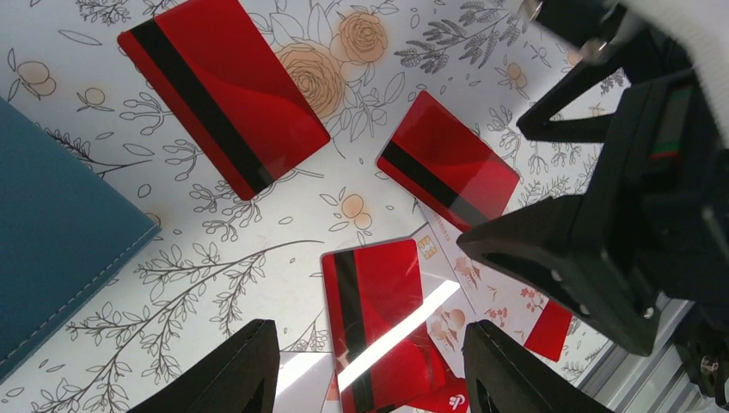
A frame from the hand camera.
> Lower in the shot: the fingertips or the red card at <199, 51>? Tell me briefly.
In the shot, the fingertips appear lower than the red card at <199, 51>.
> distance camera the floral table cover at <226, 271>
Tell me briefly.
0.170 m from the camera.
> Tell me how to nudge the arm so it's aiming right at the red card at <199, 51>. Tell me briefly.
The offset is 0.077 m left and 0.064 m up.
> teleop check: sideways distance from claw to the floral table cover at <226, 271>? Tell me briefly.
It's 0.067 m left.
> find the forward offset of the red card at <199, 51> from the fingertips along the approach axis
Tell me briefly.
The red card at <199, 51> is 0.105 m ahead.
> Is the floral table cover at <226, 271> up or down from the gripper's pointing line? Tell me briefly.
Move the gripper down.
